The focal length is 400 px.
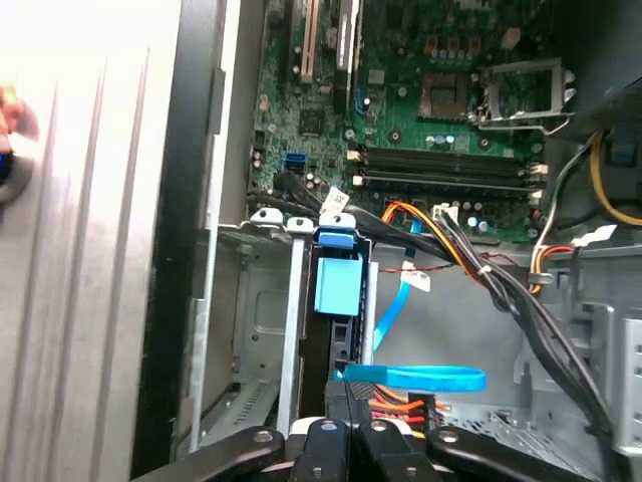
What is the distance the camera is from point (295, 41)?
339 mm

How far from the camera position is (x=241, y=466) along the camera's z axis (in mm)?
97

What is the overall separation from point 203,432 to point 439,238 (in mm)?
193

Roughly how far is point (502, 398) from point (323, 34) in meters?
0.345

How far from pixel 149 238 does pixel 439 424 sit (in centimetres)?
28.4

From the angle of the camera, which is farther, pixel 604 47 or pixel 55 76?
pixel 55 76

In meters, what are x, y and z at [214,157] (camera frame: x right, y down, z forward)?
(-0.049, -0.041, 0.185)

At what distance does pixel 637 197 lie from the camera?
332mm

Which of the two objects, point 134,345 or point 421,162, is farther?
point 134,345

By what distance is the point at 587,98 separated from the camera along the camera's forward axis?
0.947ft

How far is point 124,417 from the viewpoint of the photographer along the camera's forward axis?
0.347 meters

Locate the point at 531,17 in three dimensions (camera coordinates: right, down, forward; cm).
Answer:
(18.0, -19.3, 33.4)

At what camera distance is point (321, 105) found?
1.115ft

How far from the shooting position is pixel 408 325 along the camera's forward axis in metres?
0.344

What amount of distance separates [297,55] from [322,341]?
0.254 metres

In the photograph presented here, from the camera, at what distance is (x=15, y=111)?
0.352 metres

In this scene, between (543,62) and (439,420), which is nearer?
(439,420)

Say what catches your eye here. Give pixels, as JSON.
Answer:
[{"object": "blue flat cable", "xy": [416, 378]}]
